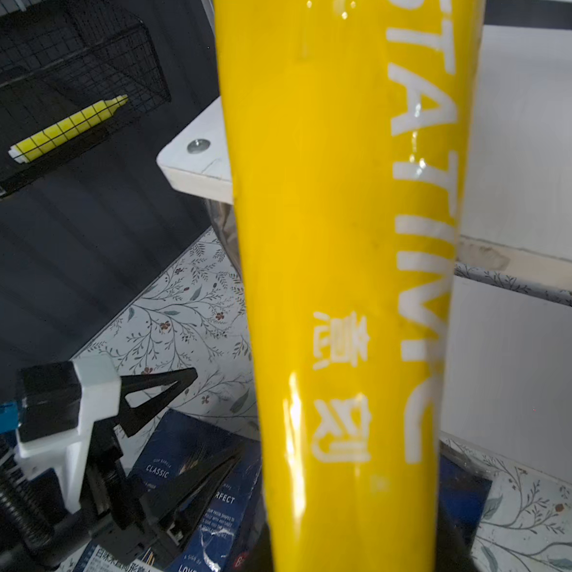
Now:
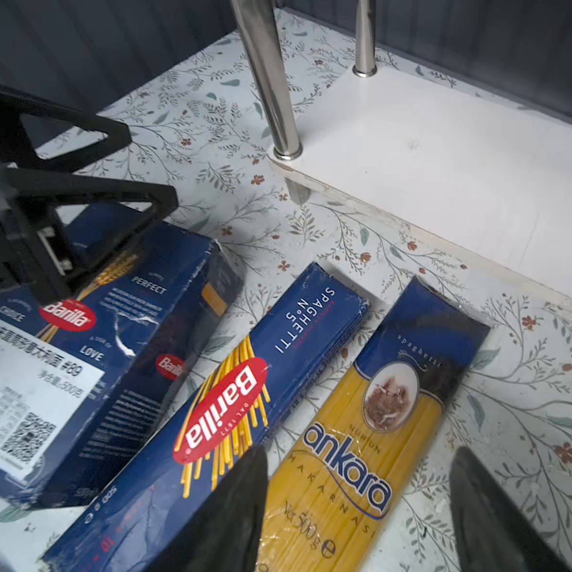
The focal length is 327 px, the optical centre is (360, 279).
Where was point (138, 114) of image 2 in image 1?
[176, 292]
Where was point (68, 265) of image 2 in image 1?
[180, 535]
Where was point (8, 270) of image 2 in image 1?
[138, 546]
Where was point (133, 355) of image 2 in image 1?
[219, 569]
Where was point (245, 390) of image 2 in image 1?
out of view
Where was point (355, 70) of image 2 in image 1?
hidden
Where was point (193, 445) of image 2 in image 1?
out of view
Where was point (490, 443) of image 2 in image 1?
out of view
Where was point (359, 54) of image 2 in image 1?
hidden
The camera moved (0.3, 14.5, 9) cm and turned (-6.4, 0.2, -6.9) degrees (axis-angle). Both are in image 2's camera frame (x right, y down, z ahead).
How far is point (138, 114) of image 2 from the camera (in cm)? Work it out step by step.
Match in image 1: (176, 292)
Lens distortion: small, but non-square pixels can throw off triangulation
Depth by eye ≈ 47.5 cm
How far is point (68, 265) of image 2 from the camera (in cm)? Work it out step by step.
Match in image 1: (180, 535)
Lens distortion: small, but non-square pixels can throw off triangulation
Depth by eye ≈ 18.0 cm
